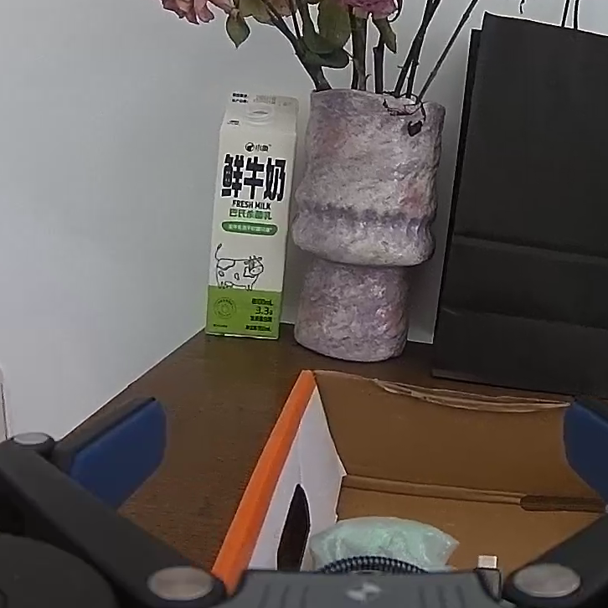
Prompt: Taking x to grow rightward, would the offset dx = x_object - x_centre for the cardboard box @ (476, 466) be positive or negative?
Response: positive

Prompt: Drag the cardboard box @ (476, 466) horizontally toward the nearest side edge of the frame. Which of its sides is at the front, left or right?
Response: right

